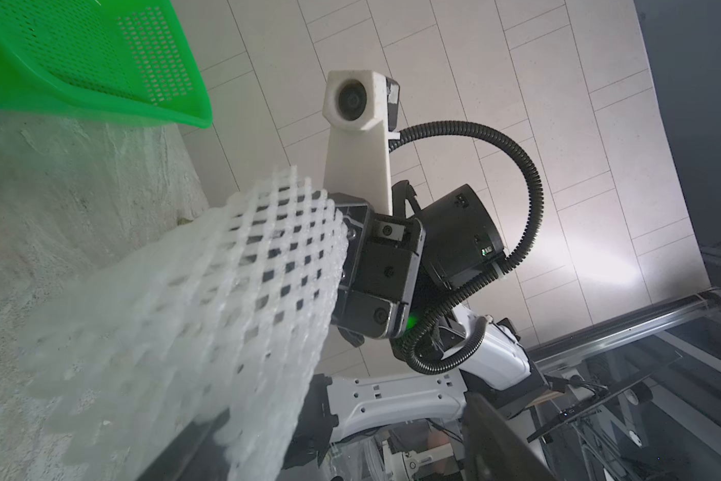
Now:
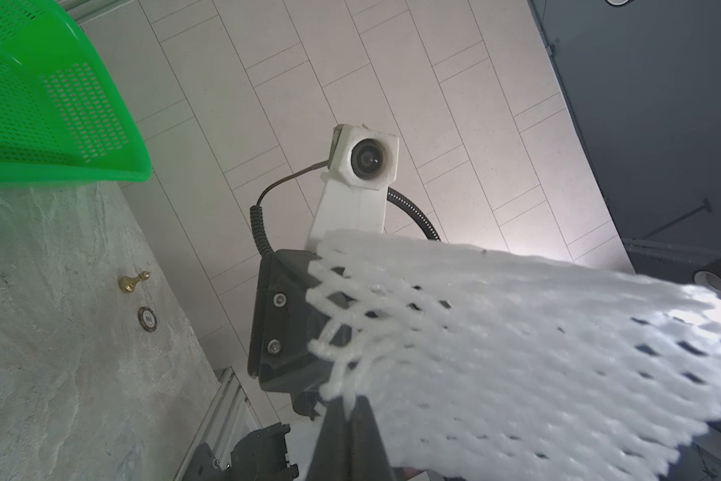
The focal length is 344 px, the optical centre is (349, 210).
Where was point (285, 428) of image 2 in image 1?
[327, 380]
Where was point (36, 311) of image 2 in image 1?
[109, 237]
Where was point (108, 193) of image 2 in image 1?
[171, 138]
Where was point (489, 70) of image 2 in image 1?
[568, 39]
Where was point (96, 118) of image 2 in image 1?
[164, 63]
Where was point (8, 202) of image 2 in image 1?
[88, 134]
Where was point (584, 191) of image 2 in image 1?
[660, 182]
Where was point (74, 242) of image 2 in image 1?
[141, 179]
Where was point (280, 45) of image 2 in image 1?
[343, 0]
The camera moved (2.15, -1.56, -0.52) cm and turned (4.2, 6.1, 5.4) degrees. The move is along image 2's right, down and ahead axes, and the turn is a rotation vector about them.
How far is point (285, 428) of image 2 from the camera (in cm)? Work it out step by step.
Match in image 1: (327, 380)
Lens distortion: small, but non-square pixels can throw off triangulation
Depth ≈ 43.5 cm
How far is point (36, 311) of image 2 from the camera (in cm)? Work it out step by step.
Match in image 1: (109, 237)
Lens distortion: small, but non-square pixels can throw off triangulation
Depth ≈ 35.4 cm
